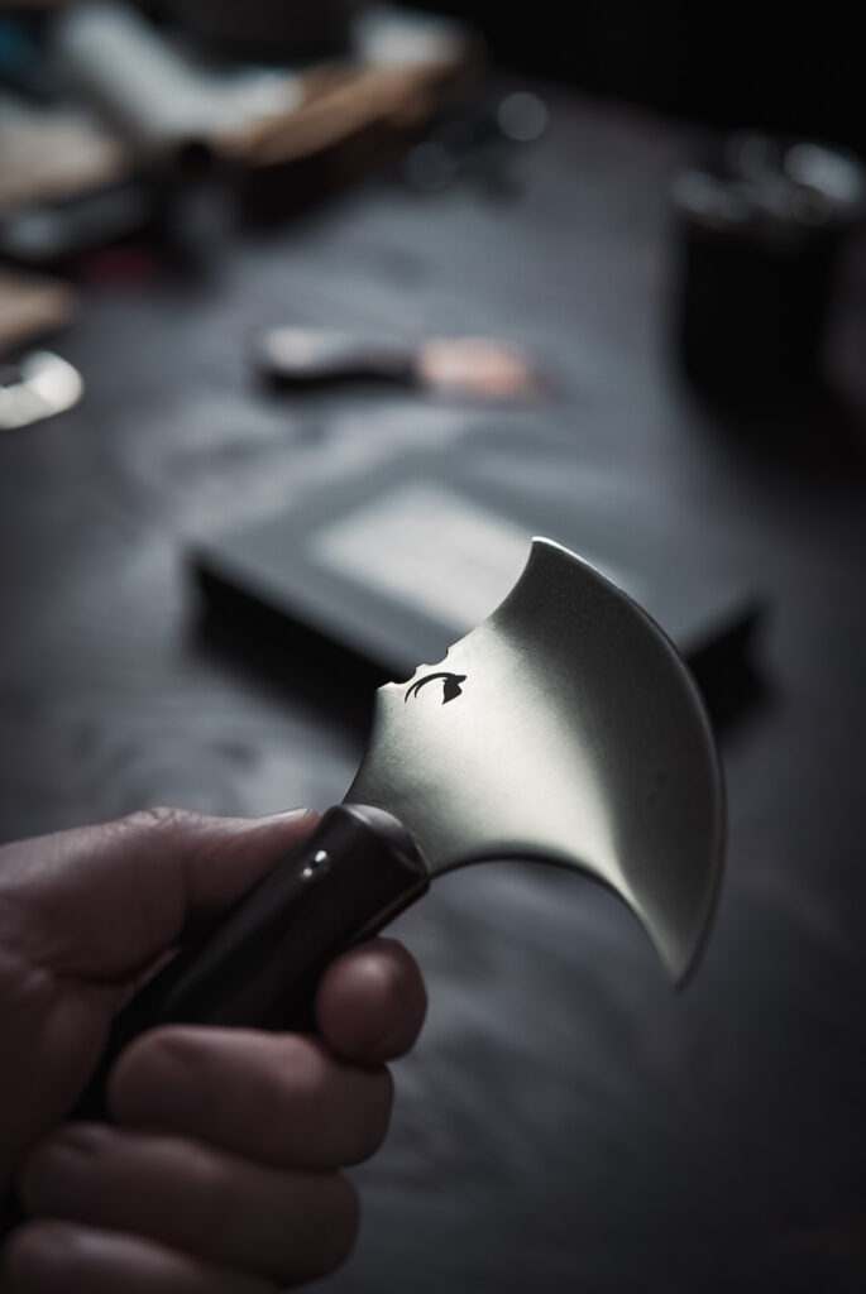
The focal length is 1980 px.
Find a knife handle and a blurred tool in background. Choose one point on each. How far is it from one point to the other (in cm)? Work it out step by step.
Knife handle: pixel (278, 937), depth ≈ 41.1 cm
Blurred tool in background: pixel (400, 364), depth ≈ 87.5 cm
Gap across the image ≈ 18.6 cm
Depth gap = 87.5 - 41.1 = 46.4 cm
Distance = √(gap across the image² + depth gap²) = √(18.6² + 46.4²) = 50.0 cm
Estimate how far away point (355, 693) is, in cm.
64.5
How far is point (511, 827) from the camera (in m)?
0.416
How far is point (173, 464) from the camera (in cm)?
79.9
